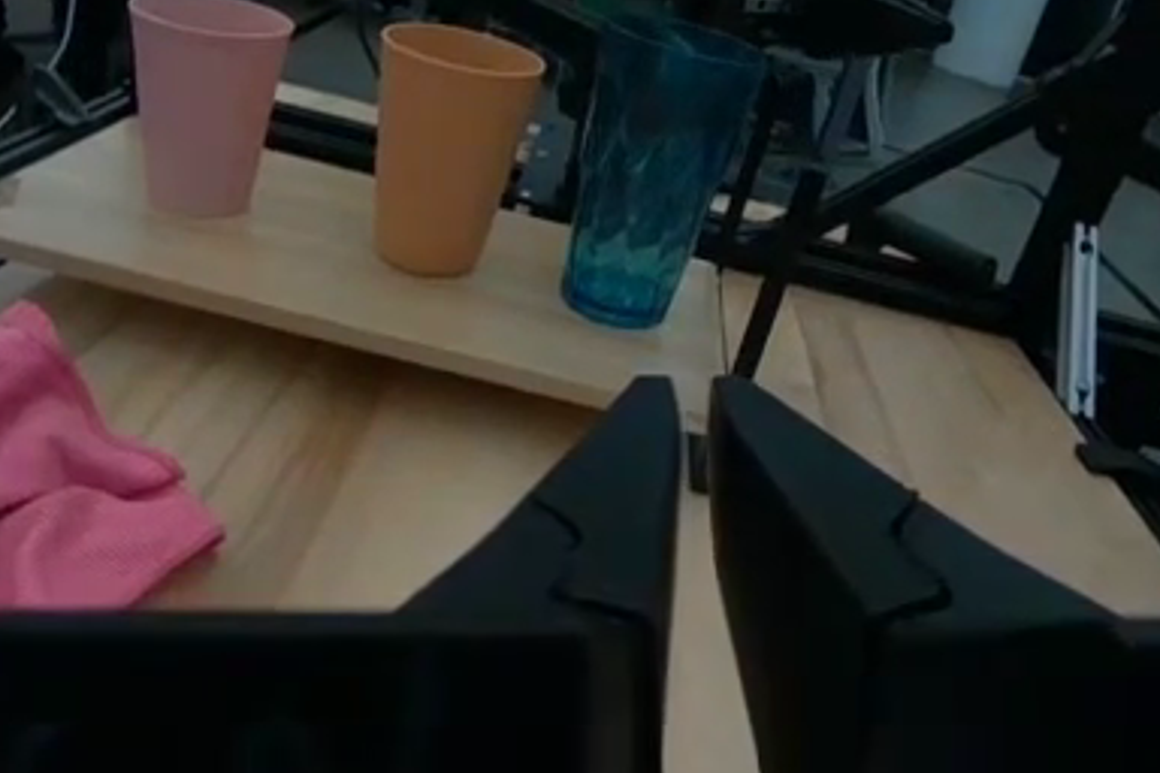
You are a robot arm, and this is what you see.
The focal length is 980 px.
Tell me if the orange-brown cup seen at 454,73 is wider than 0.2 m. Answer in JSON. -> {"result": false}
What is the distance between the camera and the orange-brown cup seen at 454,73 (m)? Answer in JSON. -> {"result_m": 0.475}
The orange-brown cup seen at 454,73 — how long is it (m)? Answer in JSON. -> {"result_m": 0.135}
How far is the pink cup seen at 206,37 from me, looking through this camera (m)? Answer in JSON. -> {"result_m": 0.487}
